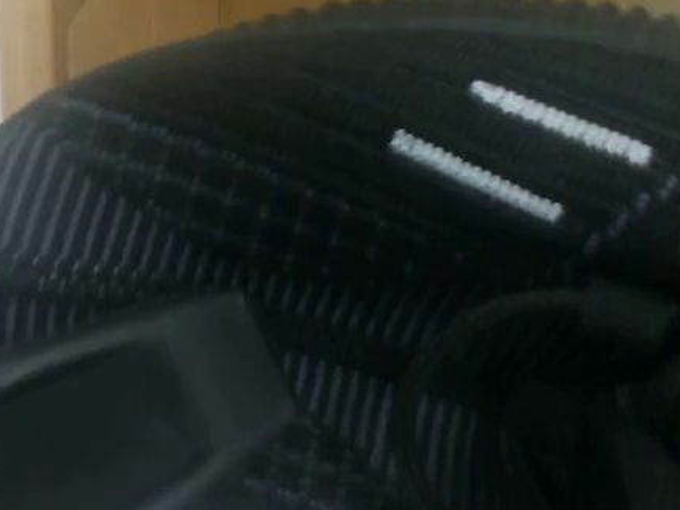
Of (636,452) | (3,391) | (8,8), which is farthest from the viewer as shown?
(8,8)

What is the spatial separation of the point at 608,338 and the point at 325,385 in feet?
0.140

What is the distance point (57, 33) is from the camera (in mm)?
313

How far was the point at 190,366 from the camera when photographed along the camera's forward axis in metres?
0.137

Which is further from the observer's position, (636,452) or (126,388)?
(126,388)

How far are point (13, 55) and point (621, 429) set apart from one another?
261 mm

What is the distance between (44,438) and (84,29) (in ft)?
0.722

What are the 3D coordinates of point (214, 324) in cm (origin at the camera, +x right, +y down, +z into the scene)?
(-1.9, 1.0, 14.1)

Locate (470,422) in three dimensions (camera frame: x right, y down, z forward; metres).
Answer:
(0.019, 0.025, 0.138)

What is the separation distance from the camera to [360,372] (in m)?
0.146

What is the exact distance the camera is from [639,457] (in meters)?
0.095

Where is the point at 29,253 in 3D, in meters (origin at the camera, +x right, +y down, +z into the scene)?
(-0.049, 0.000, 0.147)

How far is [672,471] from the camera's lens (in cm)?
8.9

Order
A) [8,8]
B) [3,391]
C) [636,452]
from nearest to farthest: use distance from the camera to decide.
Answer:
1. [636,452]
2. [3,391]
3. [8,8]

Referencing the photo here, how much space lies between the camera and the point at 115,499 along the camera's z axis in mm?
134

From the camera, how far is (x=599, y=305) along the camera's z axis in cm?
13.1

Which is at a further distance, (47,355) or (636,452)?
(47,355)

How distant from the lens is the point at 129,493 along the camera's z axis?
0.441 feet

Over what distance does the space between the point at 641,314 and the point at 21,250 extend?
9.2 centimetres

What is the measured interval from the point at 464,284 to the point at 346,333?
2.0cm

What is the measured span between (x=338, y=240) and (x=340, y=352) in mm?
17

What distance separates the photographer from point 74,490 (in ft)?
0.439
